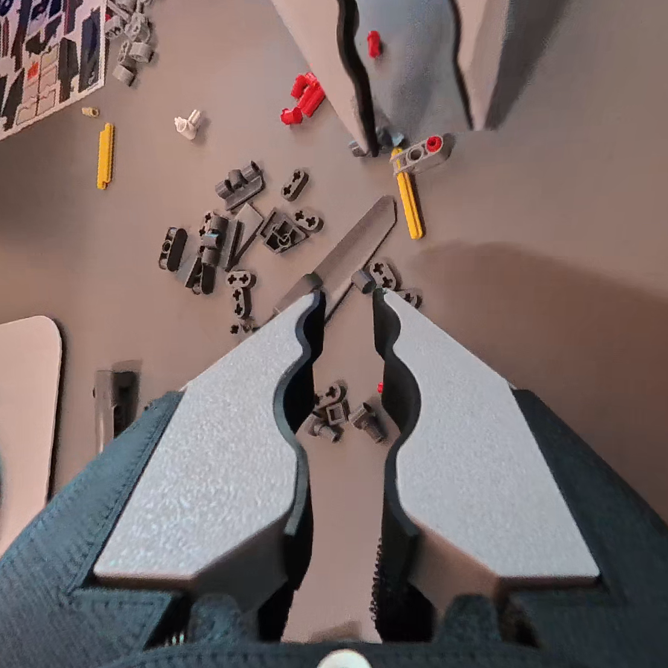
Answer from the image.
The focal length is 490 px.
> camera to the surface at 72,607 distance pls
I need it in centimetres. Return JSON.
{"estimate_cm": 6.0}
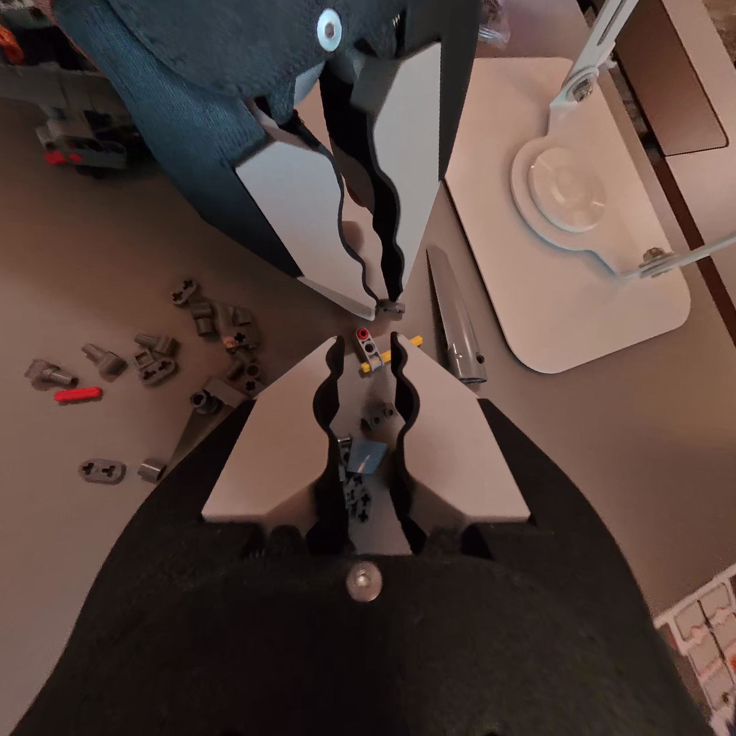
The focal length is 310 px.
> camera to the surface at 719,243 distance pls
I need it in centimetres. Return JSON.
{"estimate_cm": 15.7}
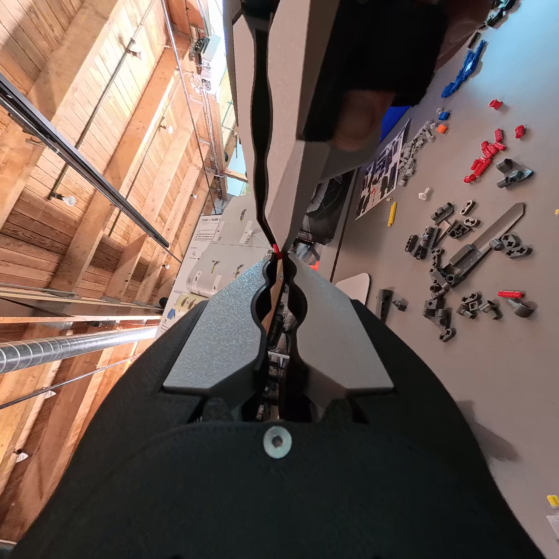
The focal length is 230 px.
> camera to the surface at 310,354 distance pls
I need it in centimetres. Return JSON.
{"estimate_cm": 7.3}
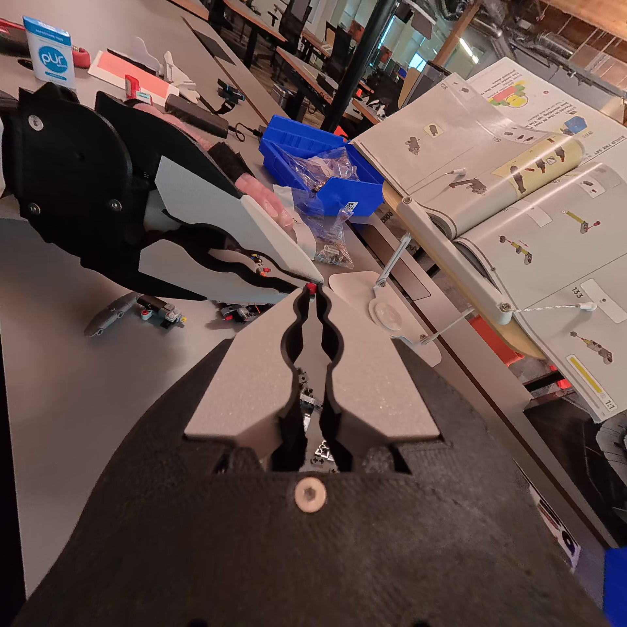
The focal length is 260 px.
> camera to the surface at 375,102 distance pls
I need it in centimetres. Return JSON.
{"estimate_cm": 203.2}
